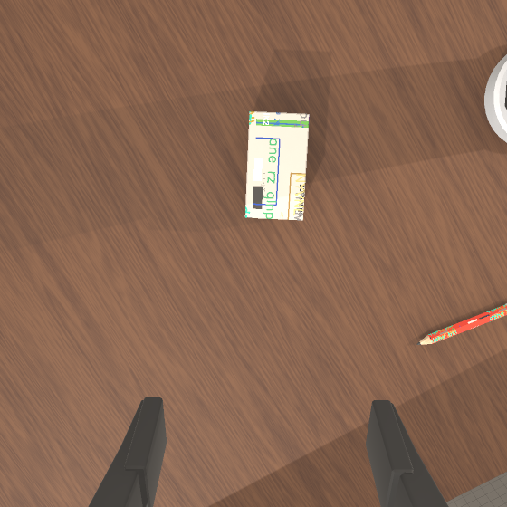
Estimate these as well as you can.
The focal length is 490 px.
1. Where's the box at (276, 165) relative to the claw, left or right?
right
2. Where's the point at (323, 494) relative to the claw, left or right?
right
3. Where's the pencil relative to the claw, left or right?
right
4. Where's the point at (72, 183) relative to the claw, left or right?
left
